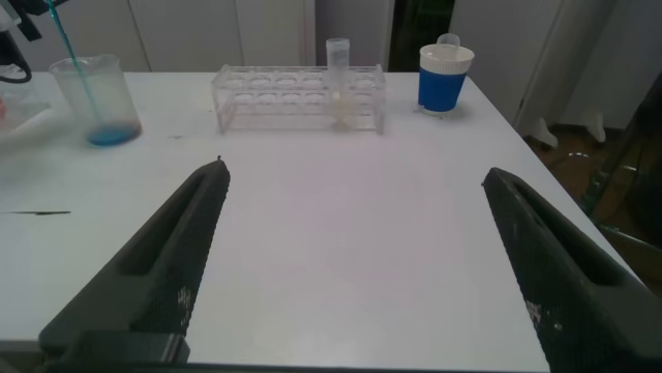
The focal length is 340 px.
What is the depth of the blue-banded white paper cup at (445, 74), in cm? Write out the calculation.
Real size ≈ 9.9 cm
Edges: (444, 112), (447, 44)
Size in the image = √((447 - 444)² + (112 - 44)²) = 68 px
Depth = focal length · real size / size in the image = 340 · 9.9 / 68 = 49.5 cm
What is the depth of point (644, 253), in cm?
116.9
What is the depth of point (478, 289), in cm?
28.7
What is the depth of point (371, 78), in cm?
50.3
